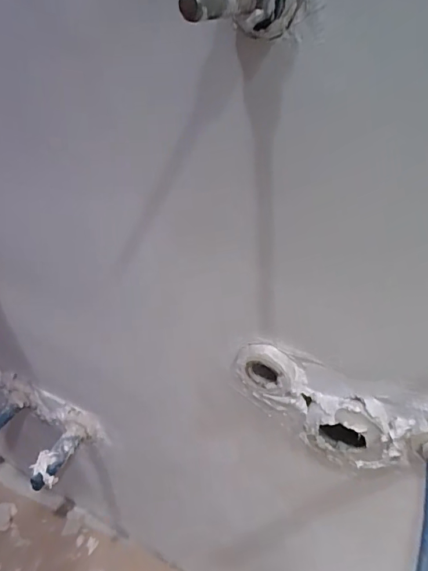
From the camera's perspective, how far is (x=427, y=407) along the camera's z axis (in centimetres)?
25.2

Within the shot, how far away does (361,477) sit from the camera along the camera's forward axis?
12.58 inches

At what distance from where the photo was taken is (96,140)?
0.268 metres

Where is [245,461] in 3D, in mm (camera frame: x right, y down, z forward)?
(29, 160, 382)

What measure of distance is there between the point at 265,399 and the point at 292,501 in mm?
149

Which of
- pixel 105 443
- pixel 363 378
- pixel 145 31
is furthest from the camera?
pixel 105 443

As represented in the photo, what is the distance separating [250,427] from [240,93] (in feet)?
0.835

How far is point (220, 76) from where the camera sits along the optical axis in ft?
0.697

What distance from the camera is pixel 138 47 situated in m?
0.152

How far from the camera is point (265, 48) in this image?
172 millimetres

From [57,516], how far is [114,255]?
0.587m

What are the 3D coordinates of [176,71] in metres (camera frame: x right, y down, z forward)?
(-0.018, -0.100, 0.191)

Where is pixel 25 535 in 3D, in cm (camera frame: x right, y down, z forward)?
(-30.5, 40.4, 67.4)

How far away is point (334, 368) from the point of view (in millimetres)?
265

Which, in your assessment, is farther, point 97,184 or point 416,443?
point 97,184

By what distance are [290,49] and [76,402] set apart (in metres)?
0.426

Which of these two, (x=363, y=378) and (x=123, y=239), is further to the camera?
(x=123, y=239)

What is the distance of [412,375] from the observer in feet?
0.810

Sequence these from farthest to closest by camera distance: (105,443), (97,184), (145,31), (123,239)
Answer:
1. (105,443)
2. (97,184)
3. (123,239)
4. (145,31)

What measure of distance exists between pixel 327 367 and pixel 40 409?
1.269 ft

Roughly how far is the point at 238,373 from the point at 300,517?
193 millimetres

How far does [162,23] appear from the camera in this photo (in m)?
0.133

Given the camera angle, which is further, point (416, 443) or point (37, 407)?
point (37, 407)
